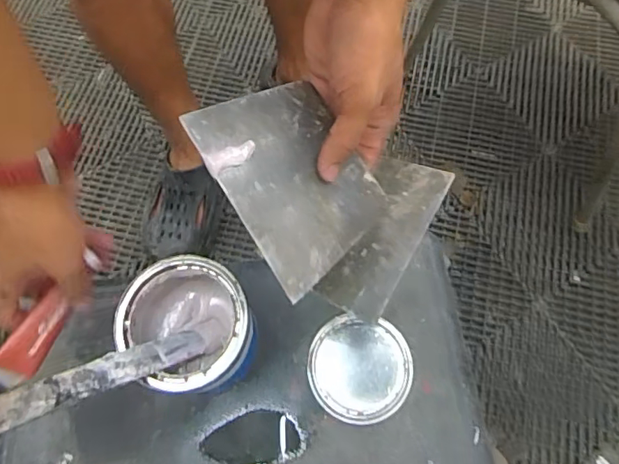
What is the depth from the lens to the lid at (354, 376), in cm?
51.0
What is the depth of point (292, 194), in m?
0.37
